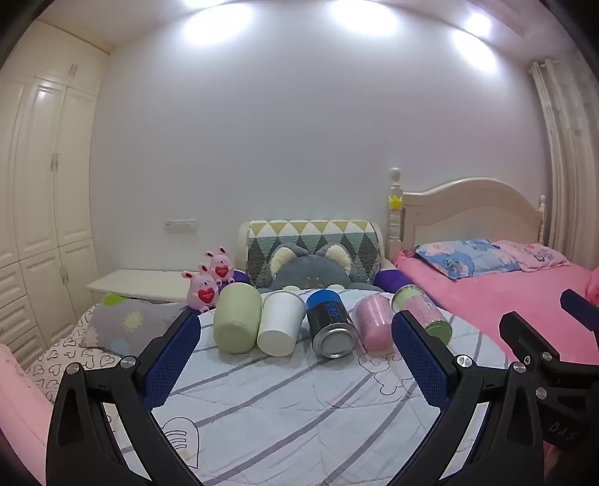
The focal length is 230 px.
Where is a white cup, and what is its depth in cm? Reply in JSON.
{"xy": [283, 313], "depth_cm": 31.9}
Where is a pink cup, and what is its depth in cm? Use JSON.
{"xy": [373, 314], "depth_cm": 30.6}
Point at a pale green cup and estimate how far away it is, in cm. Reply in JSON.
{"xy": [238, 313], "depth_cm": 31.0}
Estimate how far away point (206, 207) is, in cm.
127.2
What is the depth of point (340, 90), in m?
1.078
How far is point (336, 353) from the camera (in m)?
0.285
